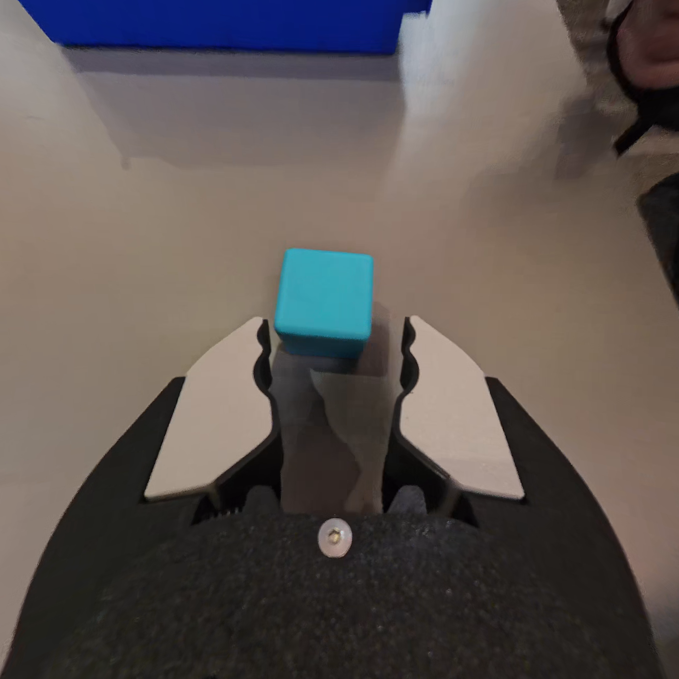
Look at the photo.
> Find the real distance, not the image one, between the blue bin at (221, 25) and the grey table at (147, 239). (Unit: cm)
It's about 17.3 centimetres.
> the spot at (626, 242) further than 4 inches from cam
yes
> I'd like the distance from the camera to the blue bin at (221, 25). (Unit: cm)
20.7 centimetres or so.
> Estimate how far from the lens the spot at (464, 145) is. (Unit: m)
0.206 metres or so.
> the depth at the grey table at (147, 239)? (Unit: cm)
17.6 centimetres from the camera.
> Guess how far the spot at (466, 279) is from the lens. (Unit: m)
0.175 metres.
